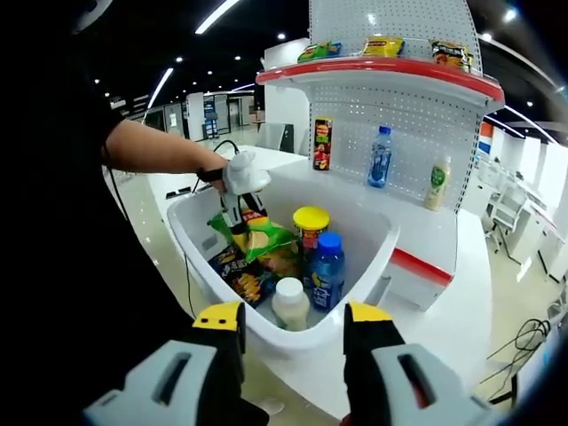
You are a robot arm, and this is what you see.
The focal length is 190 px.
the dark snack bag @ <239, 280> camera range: 15.5 in.
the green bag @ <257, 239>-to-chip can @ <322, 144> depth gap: 12.2 in.
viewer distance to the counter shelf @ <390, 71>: 9.9 in.
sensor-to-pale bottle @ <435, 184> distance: 17.0 in.
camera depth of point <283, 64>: 100.7 in.
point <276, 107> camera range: 122.7 in.
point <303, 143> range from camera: 85.6 in.
